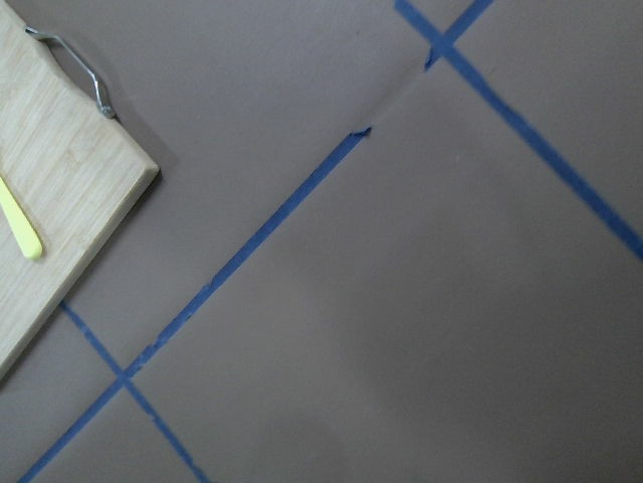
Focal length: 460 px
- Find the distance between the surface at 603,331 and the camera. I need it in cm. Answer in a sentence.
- The z-distance from the camera to the surface at 603,331 is 31.5 centimeters.
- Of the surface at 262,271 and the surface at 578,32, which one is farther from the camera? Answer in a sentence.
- Depth comparison of the surface at 578,32 and the surface at 262,271: the farther is the surface at 262,271.
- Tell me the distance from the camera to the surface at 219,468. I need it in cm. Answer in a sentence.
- The surface at 219,468 has a depth from the camera of 41.8 centimeters.
